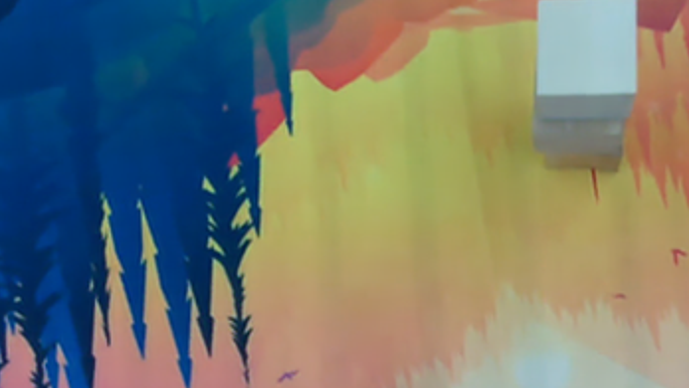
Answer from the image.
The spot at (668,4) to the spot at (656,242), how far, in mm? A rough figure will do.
96 millimetres

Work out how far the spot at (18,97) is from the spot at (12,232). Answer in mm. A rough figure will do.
57 millimetres

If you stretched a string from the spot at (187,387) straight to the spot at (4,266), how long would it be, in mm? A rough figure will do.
94 millimetres

